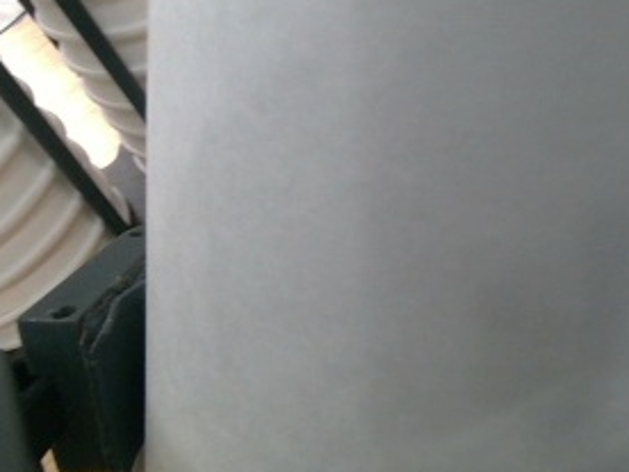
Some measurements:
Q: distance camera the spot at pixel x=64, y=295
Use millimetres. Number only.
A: 75
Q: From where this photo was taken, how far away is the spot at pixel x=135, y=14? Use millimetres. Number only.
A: 168
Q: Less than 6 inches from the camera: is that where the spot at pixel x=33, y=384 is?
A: Yep
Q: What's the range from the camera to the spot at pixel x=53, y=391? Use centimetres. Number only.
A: 7.0
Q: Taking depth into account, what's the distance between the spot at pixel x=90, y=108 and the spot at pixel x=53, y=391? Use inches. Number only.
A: 11.0
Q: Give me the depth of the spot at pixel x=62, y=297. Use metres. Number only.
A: 0.074
